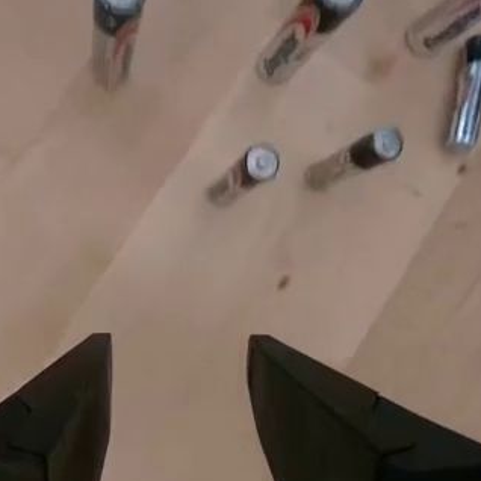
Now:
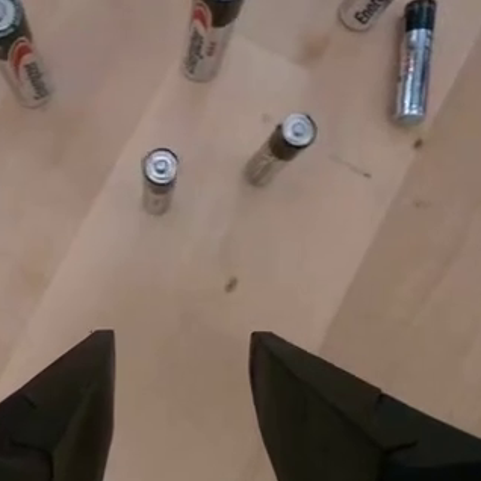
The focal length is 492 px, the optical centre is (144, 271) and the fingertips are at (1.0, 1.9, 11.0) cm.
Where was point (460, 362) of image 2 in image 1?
[476, 375]
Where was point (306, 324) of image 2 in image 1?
[348, 327]
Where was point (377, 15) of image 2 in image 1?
[442, 44]
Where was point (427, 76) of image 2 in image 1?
out of view
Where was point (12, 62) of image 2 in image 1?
[117, 40]
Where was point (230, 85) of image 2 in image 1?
[300, 90]
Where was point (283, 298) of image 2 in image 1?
[330, 300]
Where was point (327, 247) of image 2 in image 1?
[375, 256]
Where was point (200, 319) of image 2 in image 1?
[250, 313]
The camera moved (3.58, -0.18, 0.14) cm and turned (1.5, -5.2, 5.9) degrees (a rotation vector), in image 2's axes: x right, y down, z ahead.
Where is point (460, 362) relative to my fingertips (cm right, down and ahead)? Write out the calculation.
In image 1: (476, 375)
Lens distortion: small
Corrected for the turn = (476, 375) rotated by (-1.5, 5.2, -5.9) degrees = (558, 357)
Disparity in x = 558 − 460 = 98 px
Pixels from centre = 558 − 144 = 414 px
Depth = (focal length × move right − pixels from centre × move ahead) / disparity = (492 × 3.58 − 414 × 0.14) / 98 = (1761.36 − 57.96) / 98 = 1703.4 / 98 = 17.4 cm
Right of the camera = (x − centre x) × depth / focal length = (460 − 144) × 17.4 / 492 = 11.2 cm
Down from the camera = (y − centre y) × depth / focal length = (362 − 271) × 17.4 / 492 = 3.2 cm
Offset = (right, down, depth) − fingertips = (11.2, 3.2, 17.4) − (1.0, 1.9, 11.0) = (10.2, 1.3, 6.4) cm
Between the fingers? no
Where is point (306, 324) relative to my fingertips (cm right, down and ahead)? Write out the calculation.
In image 1: (348, 327)
Lens distortion: small
Corrected for the turn = (348, 327) rotated by (-1.5, 5.2, -5.9) degrees = (409, 318)
Disparity in x = 409 − 306 = 103 px
Pixels from centre = 409 − 144 = 265 px
Depth = (focal length × move right − pixels from centre × move ahead) / disparity = (492 × 3.58 − 265 × 0.14) / 103 = (1761.36 − 37.1) / 103 = 1724.26 / 103 = 16.7 cm
Right of the camera = (x − centre x) × depth / focal length = (306 − 144) × 16.7 / 492 = 5.5 cm
Down from the camera = (y − centre y) × depth / focal length = (324 − 271) × 16.7 / 492 = 1.8 cm
Offset = (right, down, depth) − fingertips = (5.5, 1.8, 16.7) − (1.0, 1.9, 11.0) = (4.5, -0.1, 5.7) cm
Between the fingers? no
